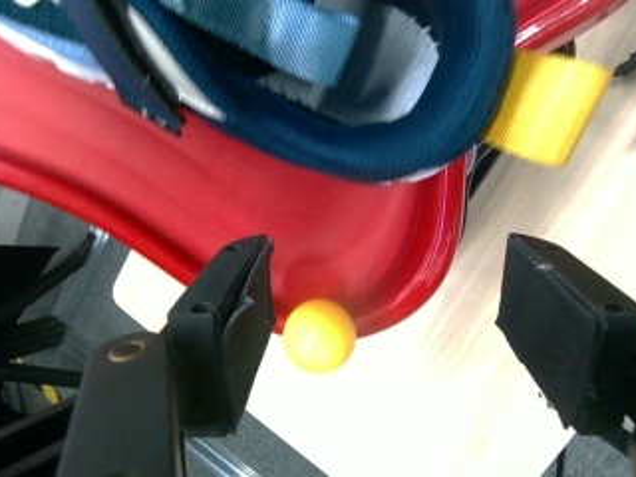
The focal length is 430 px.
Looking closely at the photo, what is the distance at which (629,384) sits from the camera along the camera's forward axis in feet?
0.218

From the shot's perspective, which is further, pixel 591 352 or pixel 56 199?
pixel 56 199

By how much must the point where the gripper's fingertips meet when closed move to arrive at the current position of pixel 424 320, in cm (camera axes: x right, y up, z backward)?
(11.0, -9.1, -39.3)

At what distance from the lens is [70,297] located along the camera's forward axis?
56.52 inches

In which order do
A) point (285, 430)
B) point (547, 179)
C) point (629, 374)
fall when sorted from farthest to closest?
point (285, 430) > point (547, 179) > point (629, 374)

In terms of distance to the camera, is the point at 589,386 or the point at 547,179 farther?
the point at 547,179

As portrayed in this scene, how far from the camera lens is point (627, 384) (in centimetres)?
6.7

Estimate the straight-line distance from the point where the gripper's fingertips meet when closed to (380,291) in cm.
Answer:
9.6

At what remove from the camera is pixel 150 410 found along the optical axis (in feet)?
0.186

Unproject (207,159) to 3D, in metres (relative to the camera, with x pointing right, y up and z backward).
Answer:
(-0.047, 0.033, -0.187)

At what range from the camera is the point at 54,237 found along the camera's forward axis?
4.929ft

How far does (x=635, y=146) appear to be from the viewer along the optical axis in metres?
0.423

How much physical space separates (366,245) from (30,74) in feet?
0.493

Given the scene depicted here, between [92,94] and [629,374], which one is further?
[92,94]

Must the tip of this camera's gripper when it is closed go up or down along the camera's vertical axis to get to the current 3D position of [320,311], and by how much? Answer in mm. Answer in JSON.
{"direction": "down", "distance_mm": 23}

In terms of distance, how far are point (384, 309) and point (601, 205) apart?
36.3 centimetres

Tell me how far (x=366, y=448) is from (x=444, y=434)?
100 millimetres

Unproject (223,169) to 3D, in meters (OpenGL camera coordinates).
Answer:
(-0.040, 0.030, -0.190)

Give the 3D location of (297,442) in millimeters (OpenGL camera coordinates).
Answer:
(-26, -269, -570)

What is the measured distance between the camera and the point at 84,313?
142.7 centimetres

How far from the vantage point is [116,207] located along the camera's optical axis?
0.638 ft

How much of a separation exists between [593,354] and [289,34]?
4.35 inches

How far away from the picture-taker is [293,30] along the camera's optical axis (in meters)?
0.124

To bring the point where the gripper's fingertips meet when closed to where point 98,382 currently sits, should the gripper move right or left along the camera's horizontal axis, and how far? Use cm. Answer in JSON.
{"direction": "left", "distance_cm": 4.8}

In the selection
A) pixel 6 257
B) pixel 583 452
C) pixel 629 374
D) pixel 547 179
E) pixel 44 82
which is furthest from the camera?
pixel 6 257

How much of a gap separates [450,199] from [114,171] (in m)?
0.144

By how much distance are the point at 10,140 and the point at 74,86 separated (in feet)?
0.121
